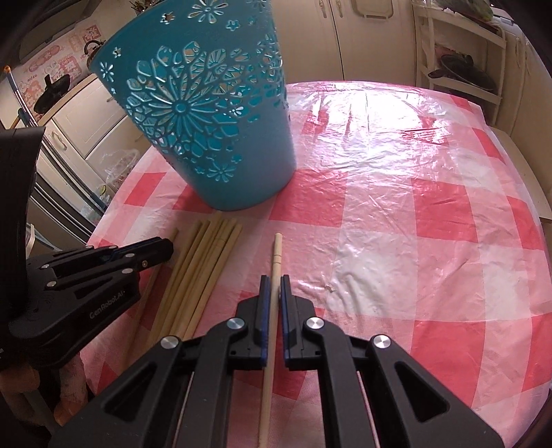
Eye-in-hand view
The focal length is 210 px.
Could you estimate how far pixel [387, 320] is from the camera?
10.0 centimetres
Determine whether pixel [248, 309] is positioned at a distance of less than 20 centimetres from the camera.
yes
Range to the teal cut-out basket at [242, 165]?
13.6 centimetres
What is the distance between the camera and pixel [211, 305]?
13.4 centimetres
